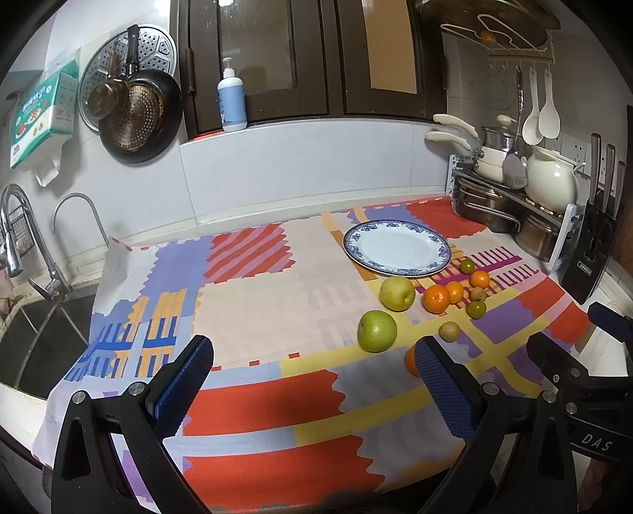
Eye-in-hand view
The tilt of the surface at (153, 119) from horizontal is 85 degrees.
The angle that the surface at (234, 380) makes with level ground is 0 degrees.
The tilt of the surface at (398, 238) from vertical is 88 degrees.
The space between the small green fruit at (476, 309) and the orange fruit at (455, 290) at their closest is 1.9 centimetres.
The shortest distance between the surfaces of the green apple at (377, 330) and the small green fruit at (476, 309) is 13.2 centimetres.
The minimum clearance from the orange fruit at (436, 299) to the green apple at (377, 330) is 7.6 centimetres.
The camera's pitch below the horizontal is 32 degrees.
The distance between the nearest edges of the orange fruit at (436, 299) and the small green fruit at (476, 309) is 3.2 centimetres.
